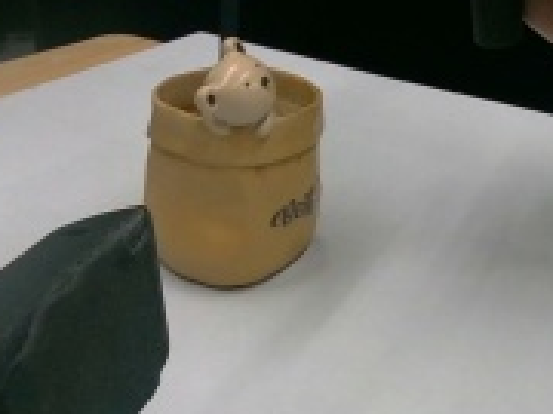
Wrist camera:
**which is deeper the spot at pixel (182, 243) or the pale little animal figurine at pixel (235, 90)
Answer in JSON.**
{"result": "spot at pixel (182, 243)"}

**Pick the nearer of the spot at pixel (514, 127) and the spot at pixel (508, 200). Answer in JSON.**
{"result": "spot at pixel (508, 200)"}

